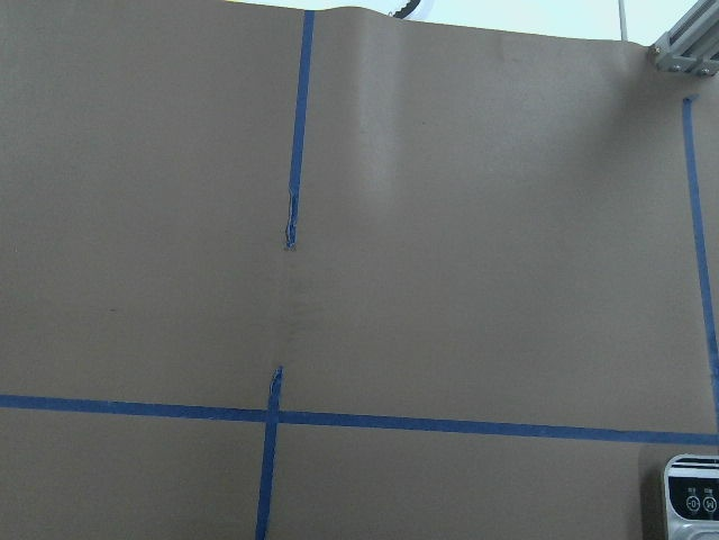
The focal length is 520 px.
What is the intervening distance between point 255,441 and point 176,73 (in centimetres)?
35.2

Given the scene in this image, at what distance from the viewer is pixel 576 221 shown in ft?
1.66

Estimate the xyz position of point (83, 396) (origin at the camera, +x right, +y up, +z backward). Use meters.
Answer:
(-0.228, -0.102, -0.430)

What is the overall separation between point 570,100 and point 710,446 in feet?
1.16

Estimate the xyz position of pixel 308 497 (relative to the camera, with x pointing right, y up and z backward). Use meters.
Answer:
(-0.042, -0.183, -0.426)

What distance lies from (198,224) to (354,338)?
6.86 inches

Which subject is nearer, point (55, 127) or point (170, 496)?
point (170, 496)

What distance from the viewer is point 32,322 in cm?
44.1

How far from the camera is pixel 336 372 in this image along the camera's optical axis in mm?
452

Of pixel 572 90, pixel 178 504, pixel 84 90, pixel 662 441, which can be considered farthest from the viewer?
pixel 572 90

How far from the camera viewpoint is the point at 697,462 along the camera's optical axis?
0.44 m

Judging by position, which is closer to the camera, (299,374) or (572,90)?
(299,374)

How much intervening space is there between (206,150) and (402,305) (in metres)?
0.23

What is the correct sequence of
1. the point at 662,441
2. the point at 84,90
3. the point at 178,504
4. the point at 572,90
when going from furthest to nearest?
1. the point at 572,90
2. the point at 84,90
3. the point at 662,441
4. the point at 178,504

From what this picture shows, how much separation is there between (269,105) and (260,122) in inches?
0.79

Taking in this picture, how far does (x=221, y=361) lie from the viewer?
17.55 inches

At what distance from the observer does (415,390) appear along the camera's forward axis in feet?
1.49

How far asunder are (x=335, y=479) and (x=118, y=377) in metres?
0.20

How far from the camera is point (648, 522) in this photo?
1.458 ft

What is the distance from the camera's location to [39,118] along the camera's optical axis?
0.48 m

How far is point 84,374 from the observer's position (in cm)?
43.4

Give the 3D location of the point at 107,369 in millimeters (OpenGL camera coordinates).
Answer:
(-211, -81, -437)

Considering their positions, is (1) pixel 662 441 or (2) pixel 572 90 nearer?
(1) pixel 662 441
